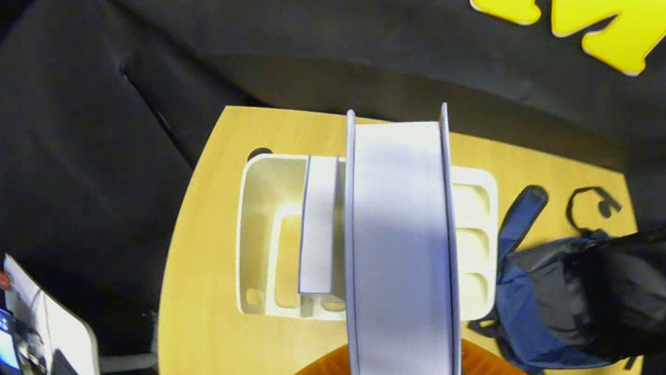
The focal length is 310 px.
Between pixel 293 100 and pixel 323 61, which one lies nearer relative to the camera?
pixel 323 61

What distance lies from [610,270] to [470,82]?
46.4 cm

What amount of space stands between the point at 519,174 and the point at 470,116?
0.19 metres

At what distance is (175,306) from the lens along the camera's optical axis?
433 millimetres

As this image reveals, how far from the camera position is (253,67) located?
1.747ft

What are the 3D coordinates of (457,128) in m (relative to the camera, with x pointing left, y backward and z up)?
(-0.266, -0.608, 0.152)

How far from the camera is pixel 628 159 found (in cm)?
48.4

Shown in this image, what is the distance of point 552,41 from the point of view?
31.4 centimetres

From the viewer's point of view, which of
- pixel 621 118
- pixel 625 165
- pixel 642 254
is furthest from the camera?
pixel 625 165

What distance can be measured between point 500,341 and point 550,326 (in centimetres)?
10.5

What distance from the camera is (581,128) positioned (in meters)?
0.47

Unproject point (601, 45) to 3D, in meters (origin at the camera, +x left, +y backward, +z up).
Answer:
(-0.382, -0.270, 0.274)

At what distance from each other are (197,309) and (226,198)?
226 millimetres

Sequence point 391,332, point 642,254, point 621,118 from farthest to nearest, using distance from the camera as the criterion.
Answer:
point 621,118 > point 642,254 > point 391,332

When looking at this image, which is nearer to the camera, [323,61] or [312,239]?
[312,239]

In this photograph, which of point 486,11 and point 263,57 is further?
point 263,57

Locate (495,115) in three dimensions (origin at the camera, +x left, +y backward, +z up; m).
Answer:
(-0.319, -0.526, 0.175)

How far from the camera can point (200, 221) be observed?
50.9 cm

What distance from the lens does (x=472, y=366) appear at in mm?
91

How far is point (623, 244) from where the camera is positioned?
1.026 ft

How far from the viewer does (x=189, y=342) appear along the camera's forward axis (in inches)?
15.95

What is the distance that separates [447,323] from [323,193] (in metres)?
0.22

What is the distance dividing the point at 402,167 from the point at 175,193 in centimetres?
100.6
